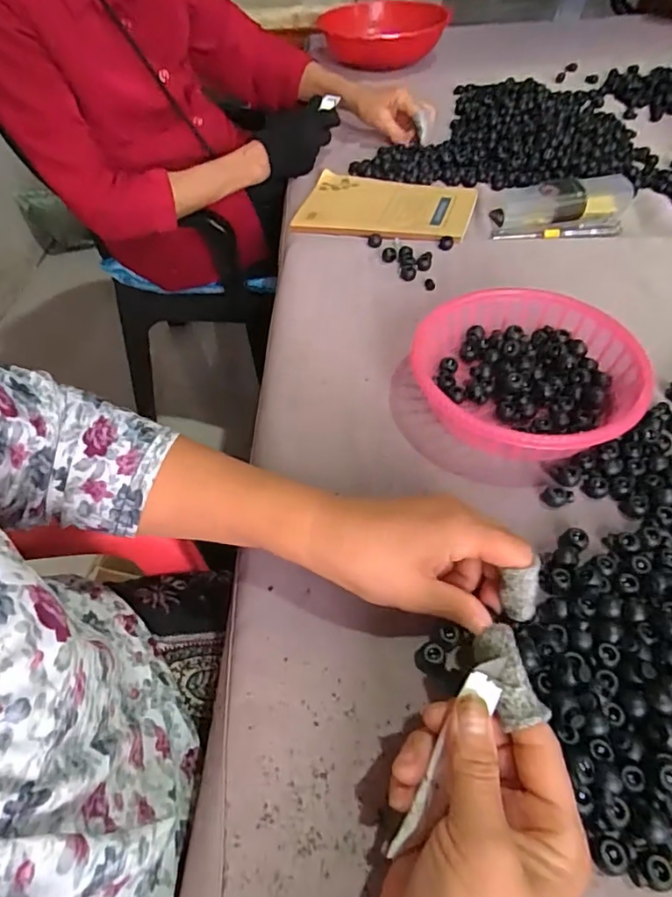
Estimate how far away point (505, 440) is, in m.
0.405
